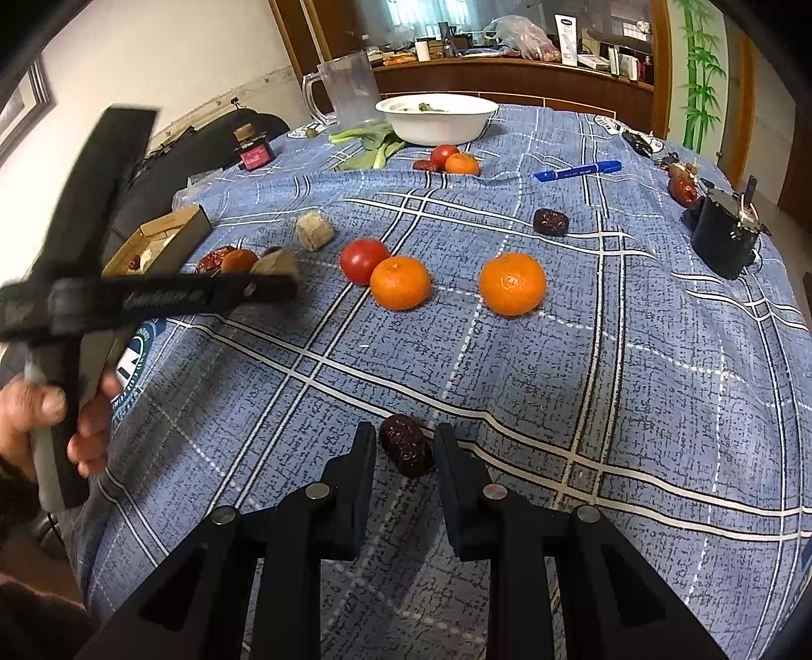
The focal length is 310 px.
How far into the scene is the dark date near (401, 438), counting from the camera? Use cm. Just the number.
11.1
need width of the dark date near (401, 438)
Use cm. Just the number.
1.6
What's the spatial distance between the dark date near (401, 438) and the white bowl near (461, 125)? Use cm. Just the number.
33.5
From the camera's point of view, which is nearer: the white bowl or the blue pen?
blue pen
